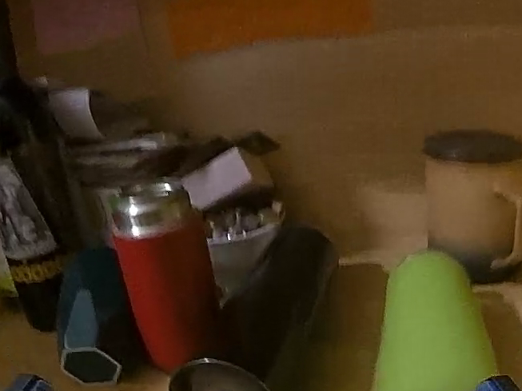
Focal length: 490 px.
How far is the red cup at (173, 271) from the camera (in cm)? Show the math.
True size ≈ 5.9 cm
Edge pixels: (125, 286), (210, 261)
Size in the image = √((210 - 125)² + (286 - 261)²) = 89 px
Distance from the camera = focal length · true size / size in the image = 490 · 5.9 / 89 = 32.5 cm
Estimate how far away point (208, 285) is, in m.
0.33
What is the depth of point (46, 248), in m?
0.39
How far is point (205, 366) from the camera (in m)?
0.25
